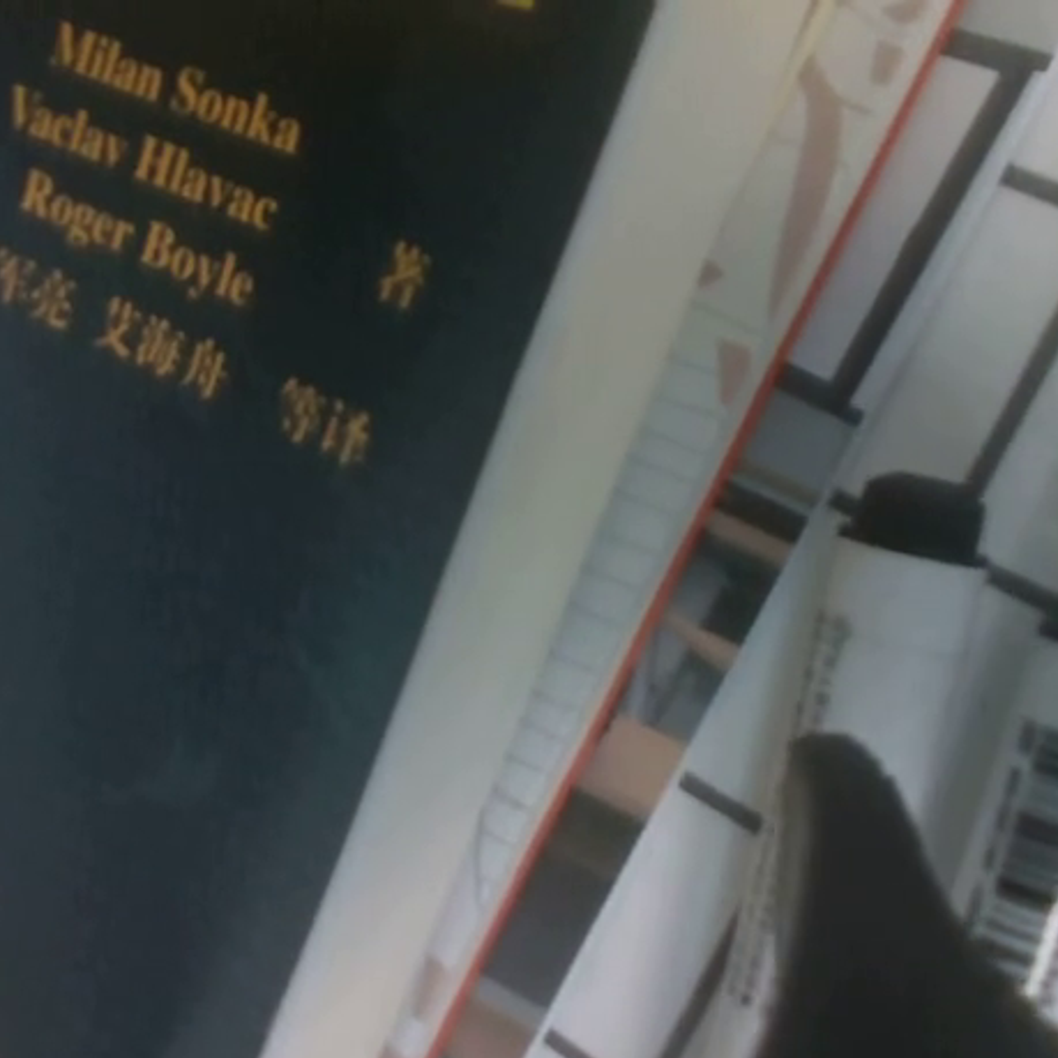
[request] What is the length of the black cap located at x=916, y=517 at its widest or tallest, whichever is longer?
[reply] Around 1.3 centimeters
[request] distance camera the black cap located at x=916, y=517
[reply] Around 15.1 centimeters
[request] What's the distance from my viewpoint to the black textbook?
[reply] Around 13.2 centimeters
